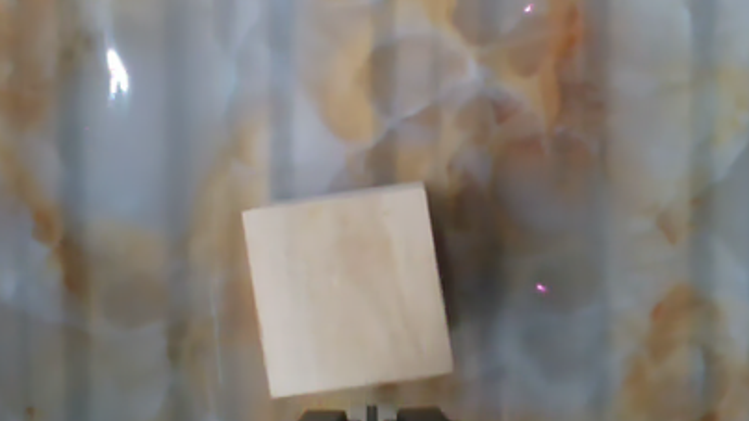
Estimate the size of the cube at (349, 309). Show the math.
Actual span ≈ 6.1 cm
Endpoints: (332, 196), (362, 386)
Span in pixels = √((362 - 332)² + (386 - 196)²) = 192 px
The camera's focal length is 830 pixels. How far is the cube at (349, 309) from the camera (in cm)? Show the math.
Depth = focal length · actual span / span in pixels = 830 · 6.1 / 192 = 26.4 cm
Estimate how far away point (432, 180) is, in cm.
31.9
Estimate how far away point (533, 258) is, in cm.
32.0
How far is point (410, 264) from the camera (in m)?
0.261
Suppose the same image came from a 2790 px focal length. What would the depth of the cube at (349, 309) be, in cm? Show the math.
Depth = focal length · actual span / span in pixels = 2790 · 6.1 / 192 = 88.6 cm
